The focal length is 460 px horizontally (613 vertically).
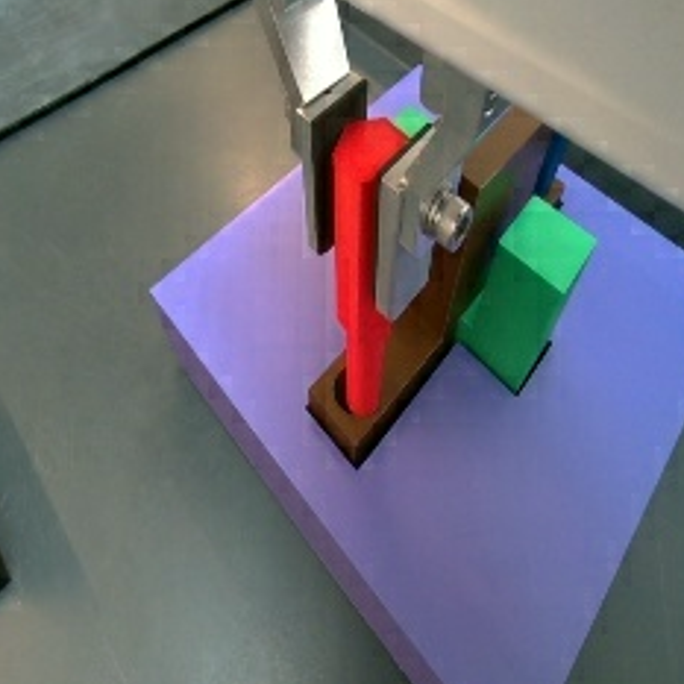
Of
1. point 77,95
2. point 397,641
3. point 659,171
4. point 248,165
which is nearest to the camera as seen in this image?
point 659,171

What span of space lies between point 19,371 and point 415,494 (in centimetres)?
25.1

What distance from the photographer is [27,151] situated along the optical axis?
1.218ft

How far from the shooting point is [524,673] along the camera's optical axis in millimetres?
168

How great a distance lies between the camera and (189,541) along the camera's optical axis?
0.240 metres

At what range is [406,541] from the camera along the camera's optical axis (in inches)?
7.43

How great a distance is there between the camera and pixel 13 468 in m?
0.256

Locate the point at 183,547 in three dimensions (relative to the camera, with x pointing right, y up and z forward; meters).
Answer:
(-0.084, -0.081, 0.239)

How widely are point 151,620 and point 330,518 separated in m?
0.106

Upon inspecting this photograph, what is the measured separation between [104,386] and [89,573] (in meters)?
0.086

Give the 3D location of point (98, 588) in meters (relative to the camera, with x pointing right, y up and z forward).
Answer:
(-0.124, -0.094, 0.229)

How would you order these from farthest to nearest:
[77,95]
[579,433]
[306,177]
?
[77,95], [579,433], [306,177]

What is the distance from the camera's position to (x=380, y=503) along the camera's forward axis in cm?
19.6

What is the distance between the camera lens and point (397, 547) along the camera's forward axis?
0.188 m

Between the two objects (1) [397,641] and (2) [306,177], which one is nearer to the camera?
(2) [306,177]

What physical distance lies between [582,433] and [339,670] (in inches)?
5.61

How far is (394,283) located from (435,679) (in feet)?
0.383

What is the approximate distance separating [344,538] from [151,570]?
113mm

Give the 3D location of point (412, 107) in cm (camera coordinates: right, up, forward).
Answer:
(4.8, 12.0, 31.4)

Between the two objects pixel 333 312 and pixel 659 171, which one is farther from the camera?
pixel 333 312

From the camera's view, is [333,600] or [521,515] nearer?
[521,515]

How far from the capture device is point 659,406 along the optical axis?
21.8cm

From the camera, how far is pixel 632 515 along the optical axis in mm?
195
